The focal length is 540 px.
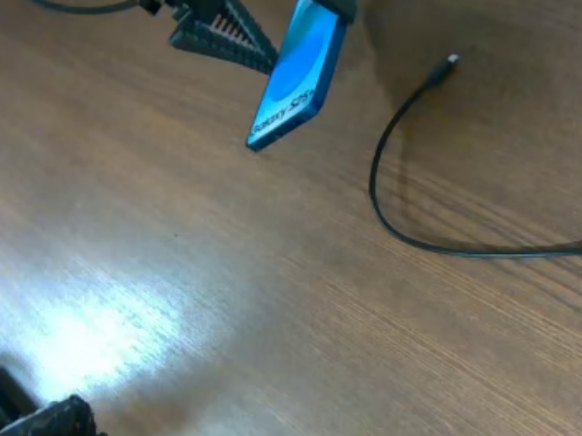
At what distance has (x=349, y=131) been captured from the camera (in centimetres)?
42.7

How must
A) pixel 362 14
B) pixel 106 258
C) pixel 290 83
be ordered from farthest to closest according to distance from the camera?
pixel 106 258 → pixel 362 14 → pixel 290 83

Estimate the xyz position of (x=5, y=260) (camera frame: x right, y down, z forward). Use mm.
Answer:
(-302, 46, 612)

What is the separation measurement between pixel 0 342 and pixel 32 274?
75mm

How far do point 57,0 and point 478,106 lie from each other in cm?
56.4

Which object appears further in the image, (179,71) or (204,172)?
(179,71)

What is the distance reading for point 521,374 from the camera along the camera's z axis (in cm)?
31.2

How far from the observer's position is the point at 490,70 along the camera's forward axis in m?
0.38

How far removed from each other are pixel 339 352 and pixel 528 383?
0.428ft

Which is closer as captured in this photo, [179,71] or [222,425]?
[222,425]

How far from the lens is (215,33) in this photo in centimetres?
38.5

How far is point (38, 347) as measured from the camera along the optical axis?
54.8 centimetres

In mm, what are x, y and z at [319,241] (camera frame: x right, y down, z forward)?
(24, 19, 413)

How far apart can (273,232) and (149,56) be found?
0.863 ft

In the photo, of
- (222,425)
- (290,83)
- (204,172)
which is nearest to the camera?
(290,83)

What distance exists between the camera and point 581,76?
0.34 meters

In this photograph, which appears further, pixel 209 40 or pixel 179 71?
pixel 179 71

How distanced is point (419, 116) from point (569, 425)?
0.23 metres

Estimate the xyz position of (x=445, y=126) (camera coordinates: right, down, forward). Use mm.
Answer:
(114, -67, 384)

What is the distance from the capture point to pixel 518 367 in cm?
31.4

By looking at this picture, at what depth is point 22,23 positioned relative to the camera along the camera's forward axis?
73.1 centimetres

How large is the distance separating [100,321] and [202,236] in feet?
0.43

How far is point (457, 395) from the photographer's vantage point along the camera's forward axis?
32.9 cm
